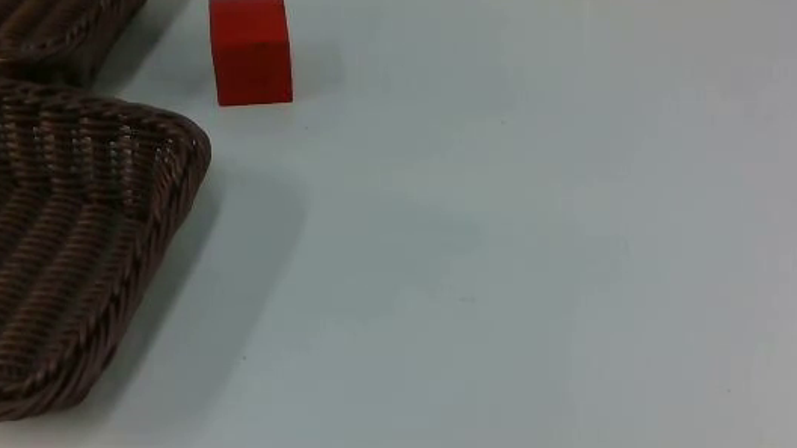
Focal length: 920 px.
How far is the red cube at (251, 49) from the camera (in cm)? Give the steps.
Real span ~ 4.7 cm
Opposite edges: (212, 52), (288, 47)
Span in the image = sqrt((288 - 212)**2 + (52 - 47)**2) = 76 px
Distance from the camera = focal length * real span / span in the image = 920 * 4.7 / 76 = 56.9 cm
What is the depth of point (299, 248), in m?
0.518
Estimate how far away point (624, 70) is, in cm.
62.0
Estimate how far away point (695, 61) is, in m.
0.626
